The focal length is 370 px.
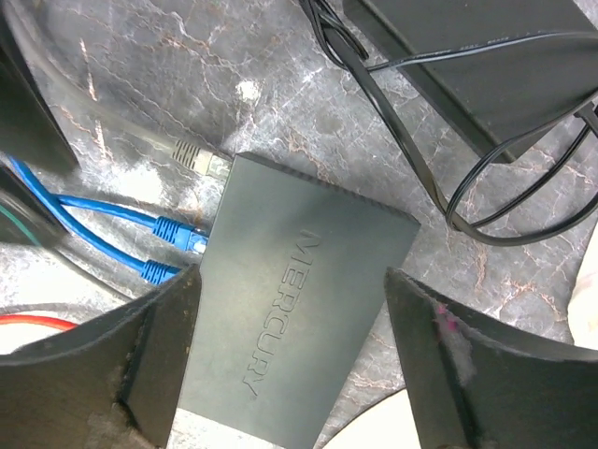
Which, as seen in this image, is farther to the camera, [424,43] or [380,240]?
[380,240]

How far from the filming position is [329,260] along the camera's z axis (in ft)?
0.62

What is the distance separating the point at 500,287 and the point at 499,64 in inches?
4.94

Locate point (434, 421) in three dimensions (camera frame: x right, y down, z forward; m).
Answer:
(0.038, 0.055, 0.101)

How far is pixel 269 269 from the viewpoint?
19.4 centimetres

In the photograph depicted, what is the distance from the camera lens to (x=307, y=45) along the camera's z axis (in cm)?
18.9

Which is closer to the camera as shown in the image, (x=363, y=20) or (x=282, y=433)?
(x=363, y=20)

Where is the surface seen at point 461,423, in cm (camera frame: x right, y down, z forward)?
(3.8, 4.6, 8.5)

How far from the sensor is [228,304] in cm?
20.1

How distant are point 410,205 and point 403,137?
0.194 feet

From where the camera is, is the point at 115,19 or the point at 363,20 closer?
the point at 363,20

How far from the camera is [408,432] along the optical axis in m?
0.23

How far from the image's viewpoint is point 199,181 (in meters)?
0.21

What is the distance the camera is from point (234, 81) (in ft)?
0.65

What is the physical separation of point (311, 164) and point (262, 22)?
77 millimetres

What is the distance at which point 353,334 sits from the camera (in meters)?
0.20

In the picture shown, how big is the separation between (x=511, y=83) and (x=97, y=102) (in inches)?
8.28
